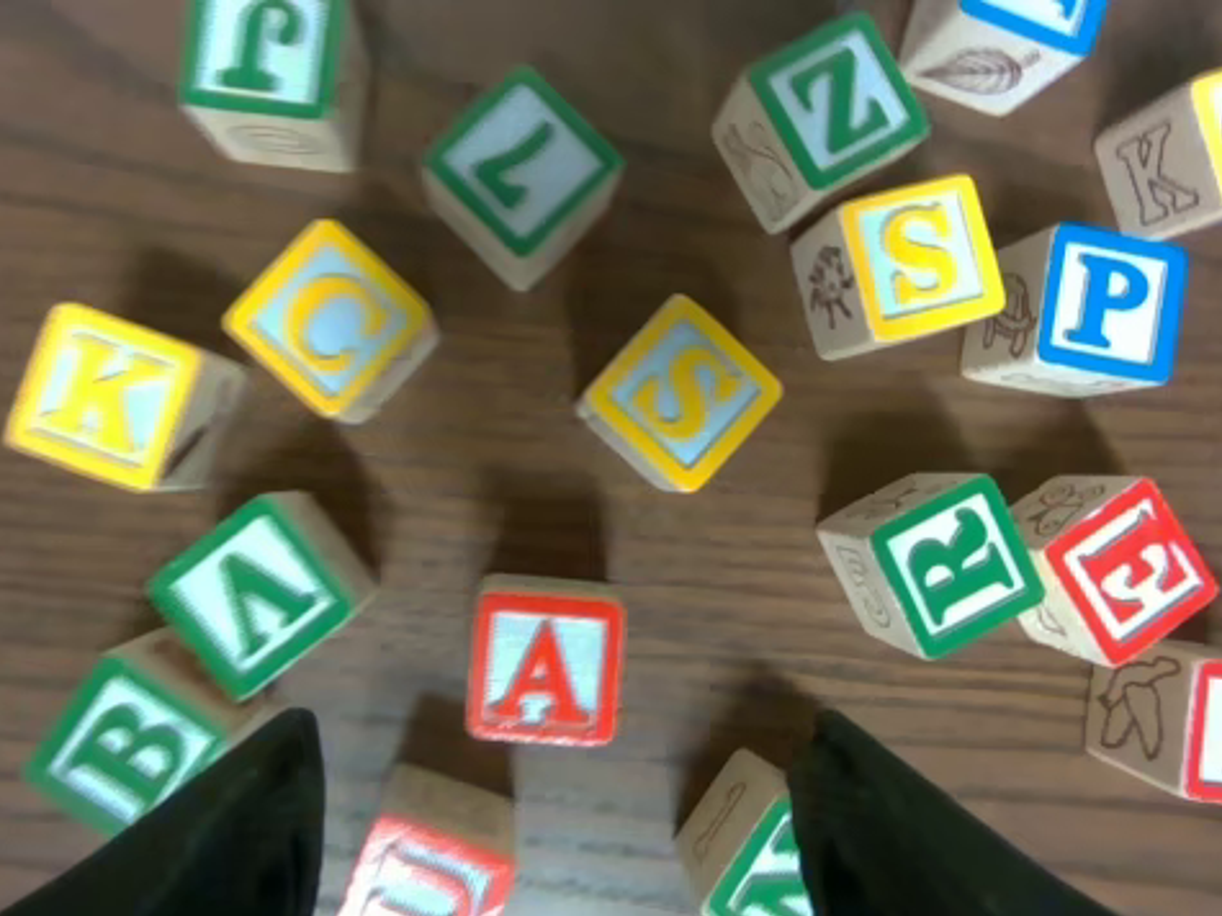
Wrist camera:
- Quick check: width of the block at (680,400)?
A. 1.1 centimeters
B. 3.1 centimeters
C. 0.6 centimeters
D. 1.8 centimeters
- B
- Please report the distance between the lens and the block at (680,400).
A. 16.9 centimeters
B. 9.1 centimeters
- A
